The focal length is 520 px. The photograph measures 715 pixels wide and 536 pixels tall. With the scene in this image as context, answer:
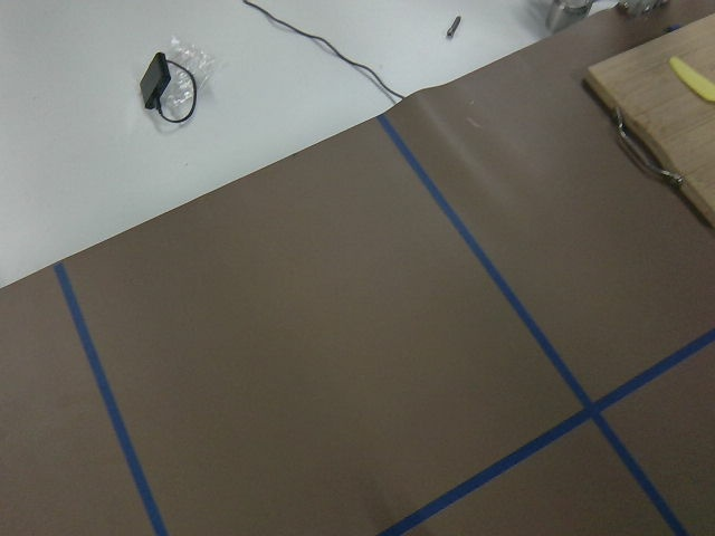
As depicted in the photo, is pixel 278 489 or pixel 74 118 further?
pixel 74 118

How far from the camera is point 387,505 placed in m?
0.466

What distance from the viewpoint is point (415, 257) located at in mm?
553

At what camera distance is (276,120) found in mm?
741

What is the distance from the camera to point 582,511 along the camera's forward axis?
0.461 m

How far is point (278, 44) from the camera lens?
0.799 meters

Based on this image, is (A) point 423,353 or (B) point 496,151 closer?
(A) point 423,353

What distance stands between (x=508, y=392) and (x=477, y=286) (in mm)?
111

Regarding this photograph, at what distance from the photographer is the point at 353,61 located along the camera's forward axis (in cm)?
78.1

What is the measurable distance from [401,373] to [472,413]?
76mm

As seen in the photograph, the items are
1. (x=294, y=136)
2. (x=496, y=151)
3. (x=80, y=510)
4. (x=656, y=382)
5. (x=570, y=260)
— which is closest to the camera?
(x=80, y=510)

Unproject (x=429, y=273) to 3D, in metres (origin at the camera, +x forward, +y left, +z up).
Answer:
(0.546, -0.075, -0.002)

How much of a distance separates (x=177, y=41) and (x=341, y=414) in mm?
640

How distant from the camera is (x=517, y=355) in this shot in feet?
1.683

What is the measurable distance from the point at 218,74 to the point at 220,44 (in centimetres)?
6.1

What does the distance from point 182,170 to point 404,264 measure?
0.357 meters

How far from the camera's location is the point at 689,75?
24.04 inches

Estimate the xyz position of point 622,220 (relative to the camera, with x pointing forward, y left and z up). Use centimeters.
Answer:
(56.4, -28.8, 5.5)

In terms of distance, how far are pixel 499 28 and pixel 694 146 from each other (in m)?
0.359

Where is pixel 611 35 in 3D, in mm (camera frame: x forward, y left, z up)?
(655, -321, 299)

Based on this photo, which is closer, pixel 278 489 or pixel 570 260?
pixel 278 489

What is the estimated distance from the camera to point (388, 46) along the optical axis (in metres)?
0.791

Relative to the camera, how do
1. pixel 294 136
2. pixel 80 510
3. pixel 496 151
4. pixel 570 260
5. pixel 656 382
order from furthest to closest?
pixel 294 136, pixel 496 151, pixel 570 260, pixel 656 382, pixel 80 510
